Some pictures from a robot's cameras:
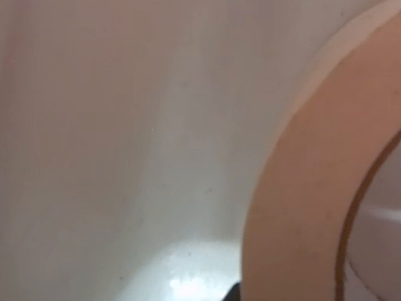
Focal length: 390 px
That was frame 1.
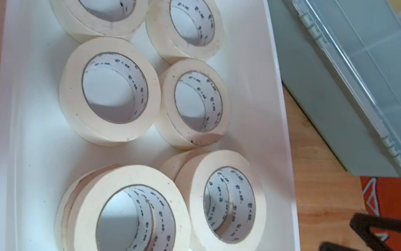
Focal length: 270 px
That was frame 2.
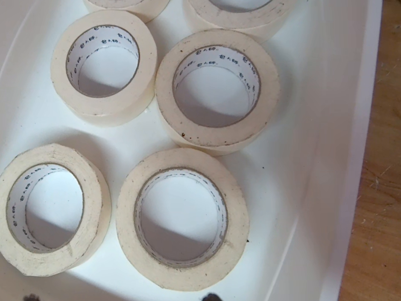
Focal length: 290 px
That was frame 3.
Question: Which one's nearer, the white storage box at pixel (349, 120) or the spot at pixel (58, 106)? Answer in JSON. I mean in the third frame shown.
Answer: {"result": "white storage box at pixel (349, 120)"}

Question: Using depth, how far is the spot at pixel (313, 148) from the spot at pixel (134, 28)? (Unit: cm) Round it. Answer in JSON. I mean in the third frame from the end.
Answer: {"result_cm": 6}

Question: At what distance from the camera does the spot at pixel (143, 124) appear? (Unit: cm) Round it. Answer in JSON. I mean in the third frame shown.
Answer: {"result_cm": 32}

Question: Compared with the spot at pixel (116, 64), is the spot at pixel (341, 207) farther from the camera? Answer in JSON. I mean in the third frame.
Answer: {"result": false}

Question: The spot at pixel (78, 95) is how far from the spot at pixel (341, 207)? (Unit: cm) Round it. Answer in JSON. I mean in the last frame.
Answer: {"result_cm": 24}

